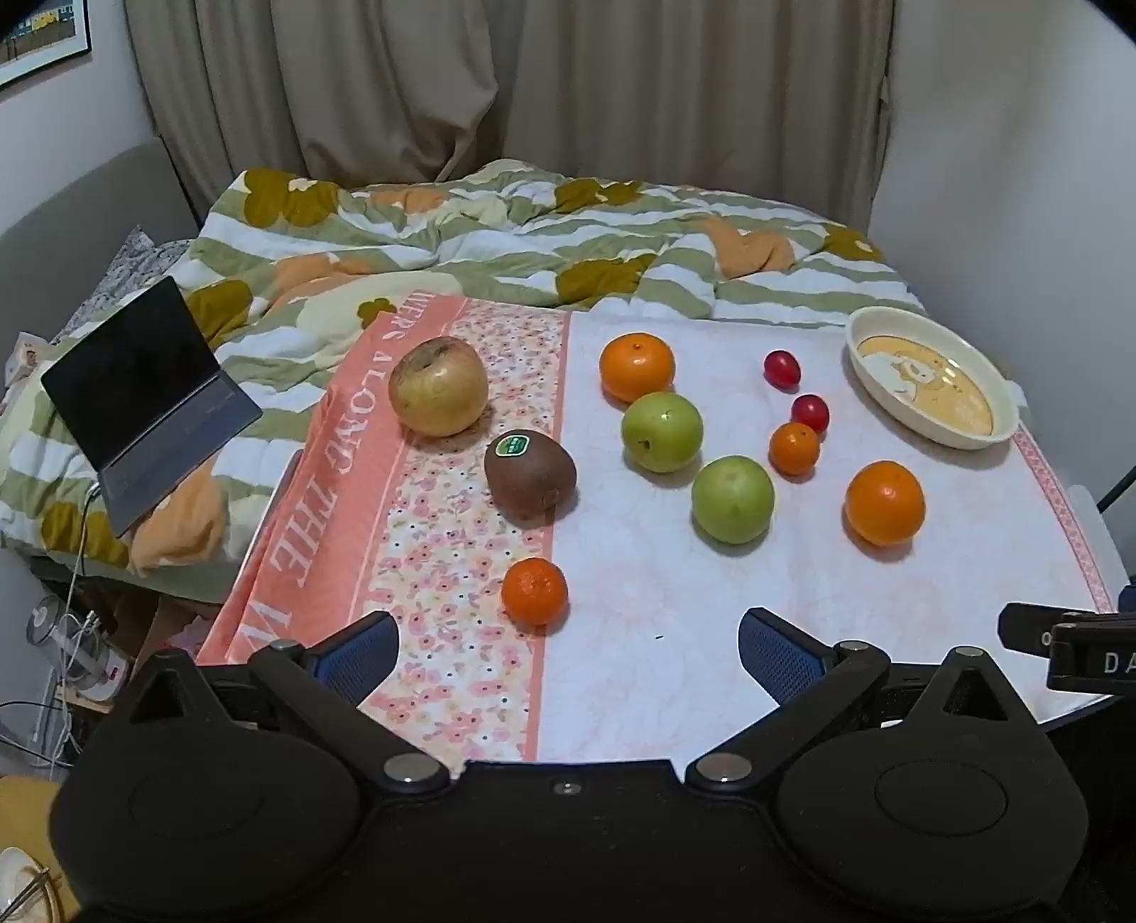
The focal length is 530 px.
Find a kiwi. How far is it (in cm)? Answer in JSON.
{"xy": [530, 472], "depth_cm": 31.7}
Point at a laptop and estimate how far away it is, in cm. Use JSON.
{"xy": [143, 395], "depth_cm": 67.0}
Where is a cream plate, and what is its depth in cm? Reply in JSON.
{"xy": [921, 370], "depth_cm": 45.0}
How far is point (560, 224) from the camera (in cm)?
104.1
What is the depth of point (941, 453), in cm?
38.3
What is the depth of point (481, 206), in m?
1.074
